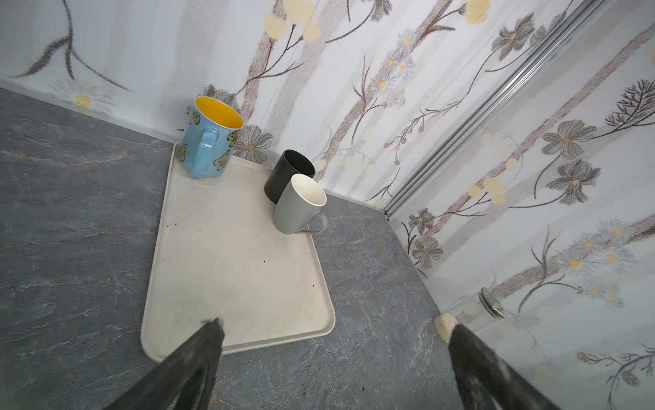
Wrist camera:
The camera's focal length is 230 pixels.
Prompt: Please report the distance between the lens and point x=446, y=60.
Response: about 60.7 cm

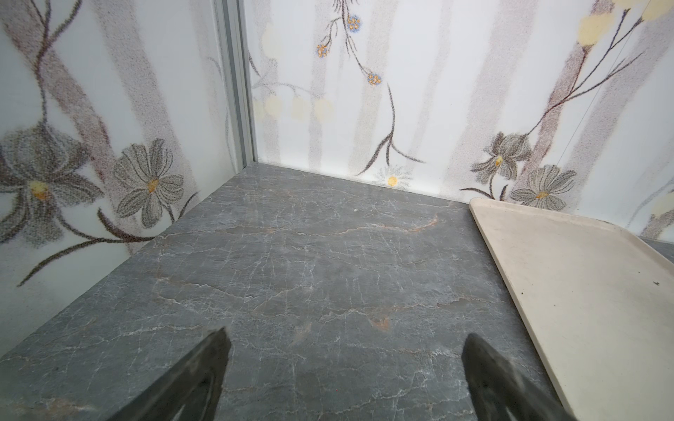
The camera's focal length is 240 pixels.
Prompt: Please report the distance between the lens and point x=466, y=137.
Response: about 43.5 cm

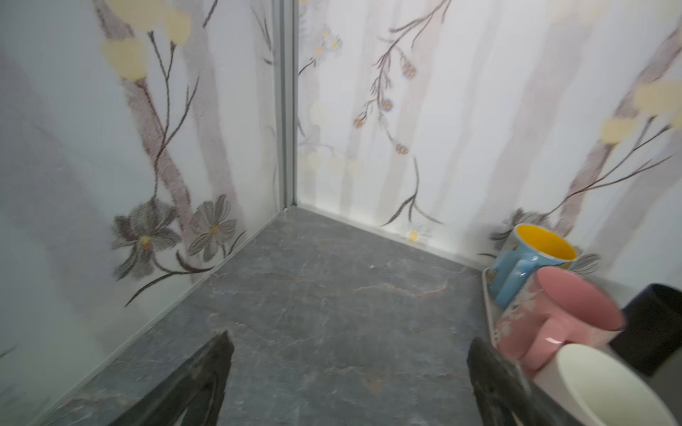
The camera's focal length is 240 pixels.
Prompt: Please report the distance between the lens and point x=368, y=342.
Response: about 32.3 cm

